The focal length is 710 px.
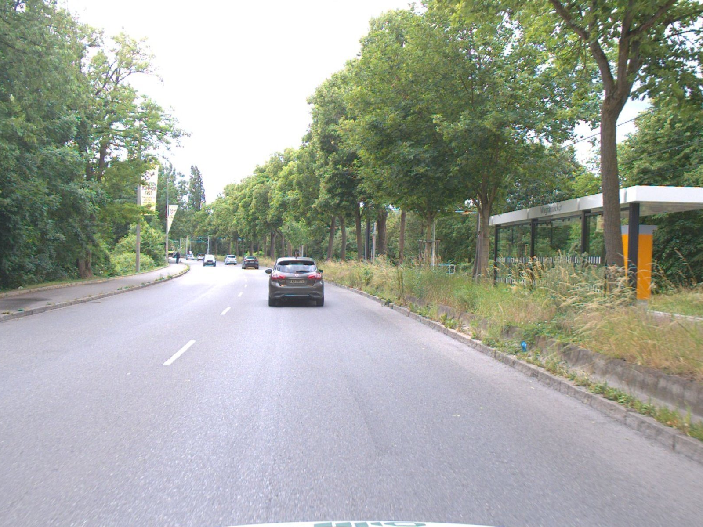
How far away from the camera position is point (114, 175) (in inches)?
1426

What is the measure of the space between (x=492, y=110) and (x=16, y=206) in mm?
14823

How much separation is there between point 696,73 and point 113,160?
33.9 meters

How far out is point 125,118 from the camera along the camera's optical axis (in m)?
36.1

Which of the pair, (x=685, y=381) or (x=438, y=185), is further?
(x=438, y=185)

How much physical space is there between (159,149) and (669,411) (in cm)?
3289

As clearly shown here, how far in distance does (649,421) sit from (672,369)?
0.63m

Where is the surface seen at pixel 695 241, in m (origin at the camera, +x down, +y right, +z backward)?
(-1.06, 17.26, -36.09)

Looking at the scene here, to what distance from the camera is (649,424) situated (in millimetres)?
6568

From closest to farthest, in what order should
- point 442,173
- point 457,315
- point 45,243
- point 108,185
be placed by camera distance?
point 457,315
point 442,173
point 45,243
point 108,185

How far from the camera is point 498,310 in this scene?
525 inches

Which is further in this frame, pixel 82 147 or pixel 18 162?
pixel 82 147

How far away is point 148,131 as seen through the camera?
1467 inches

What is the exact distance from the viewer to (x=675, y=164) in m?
40.9

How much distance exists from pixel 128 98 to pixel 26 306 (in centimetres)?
1932

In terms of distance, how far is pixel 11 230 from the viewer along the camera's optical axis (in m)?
22.6

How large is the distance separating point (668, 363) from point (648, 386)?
466 millimetres

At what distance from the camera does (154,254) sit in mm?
75788

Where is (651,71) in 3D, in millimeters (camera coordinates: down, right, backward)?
(-2750, 4500, -10748)

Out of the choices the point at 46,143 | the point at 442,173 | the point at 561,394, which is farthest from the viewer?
the point at 46,143

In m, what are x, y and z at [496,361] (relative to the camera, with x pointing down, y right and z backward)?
(1.42, 2.19, -10.82)

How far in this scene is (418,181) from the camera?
18761 mm

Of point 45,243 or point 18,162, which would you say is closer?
point 18,162
